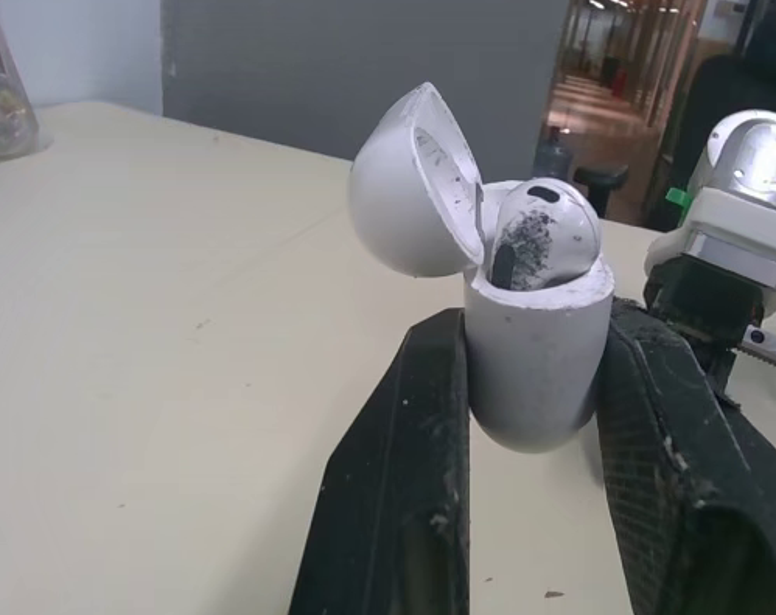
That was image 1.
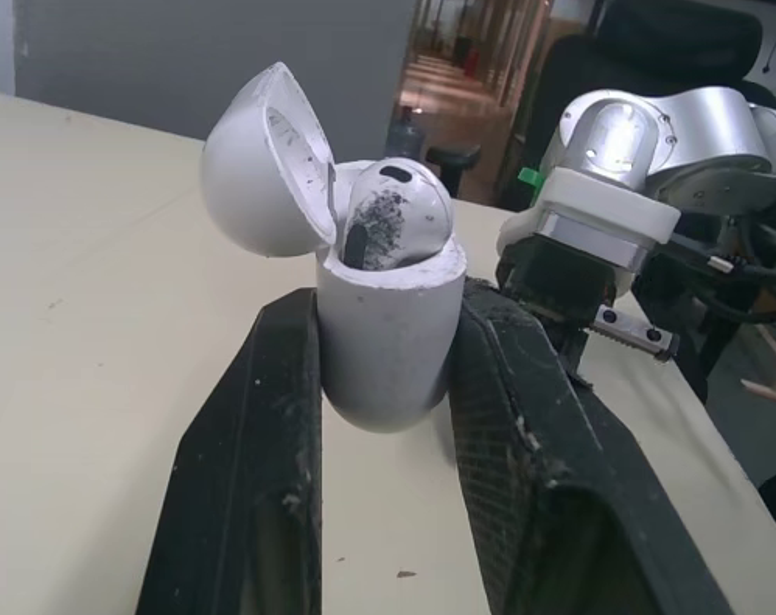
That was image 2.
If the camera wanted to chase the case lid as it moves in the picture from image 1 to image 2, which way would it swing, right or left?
left
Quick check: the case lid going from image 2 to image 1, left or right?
right
